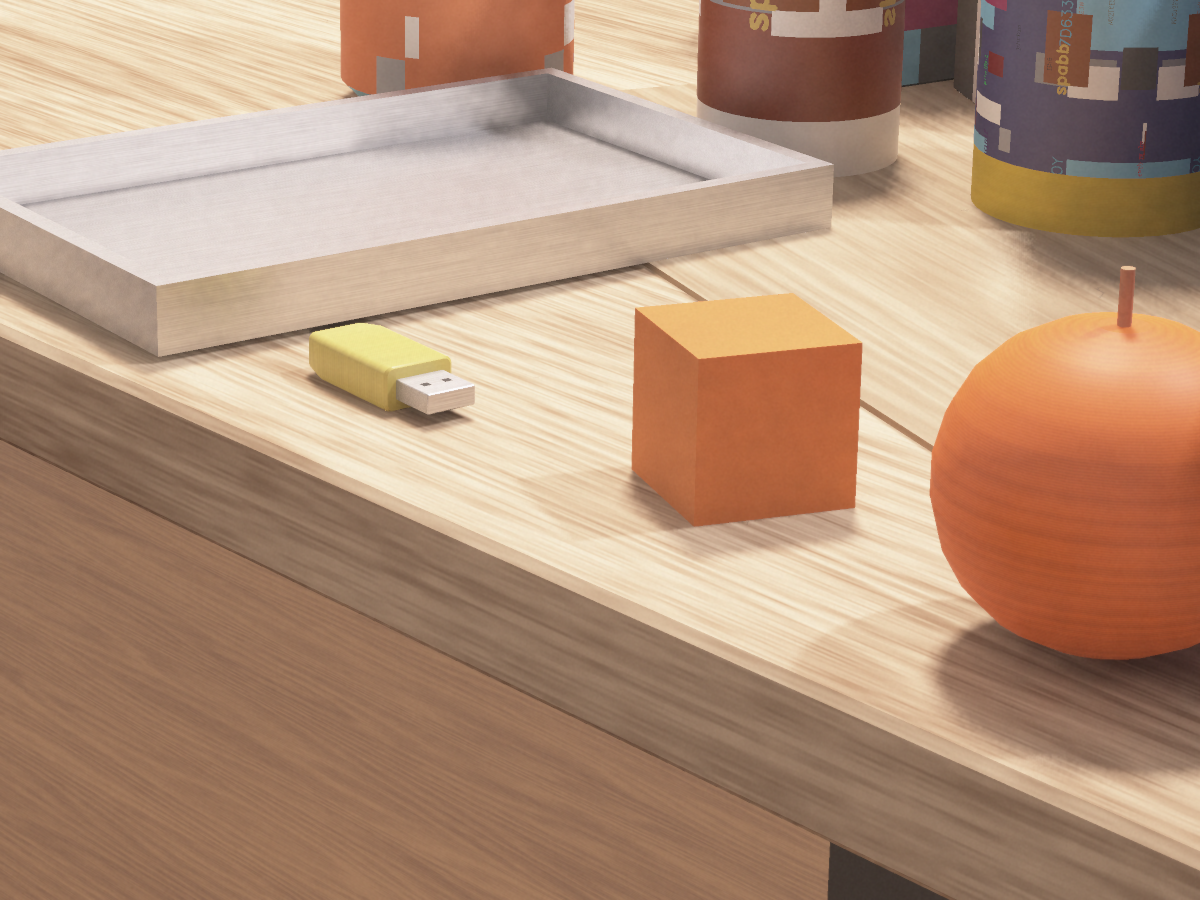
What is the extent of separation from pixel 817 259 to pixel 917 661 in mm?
240

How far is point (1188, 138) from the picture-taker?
2.751ft

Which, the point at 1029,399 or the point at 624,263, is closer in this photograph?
the point at 1029,399

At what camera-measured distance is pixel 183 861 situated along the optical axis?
2.099 m

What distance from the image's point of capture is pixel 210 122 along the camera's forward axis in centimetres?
86.9

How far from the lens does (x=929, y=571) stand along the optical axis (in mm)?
634

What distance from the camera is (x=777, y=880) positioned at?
6.851ft

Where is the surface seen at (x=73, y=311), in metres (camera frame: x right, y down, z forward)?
(-0.119, -0.031, 0.770)

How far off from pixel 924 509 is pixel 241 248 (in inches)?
8.47

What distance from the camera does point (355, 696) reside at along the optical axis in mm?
2338

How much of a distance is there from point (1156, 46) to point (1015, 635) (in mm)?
264

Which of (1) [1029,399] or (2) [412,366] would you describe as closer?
(1) [1029,399]

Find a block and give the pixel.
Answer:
(745, 408)

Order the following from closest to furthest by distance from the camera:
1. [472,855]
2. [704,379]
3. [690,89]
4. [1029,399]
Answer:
[1029,399] → [704,379] → [690,89] → [472,855]

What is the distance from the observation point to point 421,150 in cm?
89.7

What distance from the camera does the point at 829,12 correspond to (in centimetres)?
87.5

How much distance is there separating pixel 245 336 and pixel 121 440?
0.126 ft

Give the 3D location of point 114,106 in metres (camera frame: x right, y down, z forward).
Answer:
(-0.136, -0.096, 0.955)
